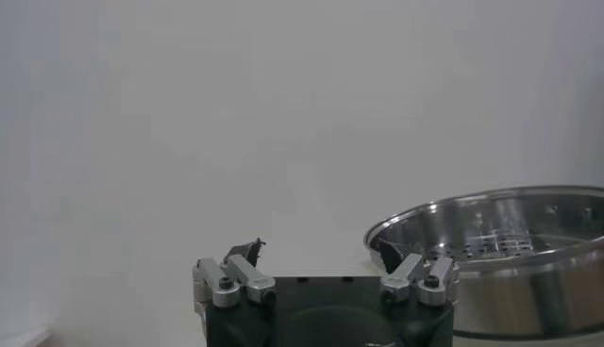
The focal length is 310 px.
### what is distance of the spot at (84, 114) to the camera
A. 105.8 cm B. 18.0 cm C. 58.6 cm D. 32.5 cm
C

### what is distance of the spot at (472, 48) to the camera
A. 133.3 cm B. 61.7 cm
B

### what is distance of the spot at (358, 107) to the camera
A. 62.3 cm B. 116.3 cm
A

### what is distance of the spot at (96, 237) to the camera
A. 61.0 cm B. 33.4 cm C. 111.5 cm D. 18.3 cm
A

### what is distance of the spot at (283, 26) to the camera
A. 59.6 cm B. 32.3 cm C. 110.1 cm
A

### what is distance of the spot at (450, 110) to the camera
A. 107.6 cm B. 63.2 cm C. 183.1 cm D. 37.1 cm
B

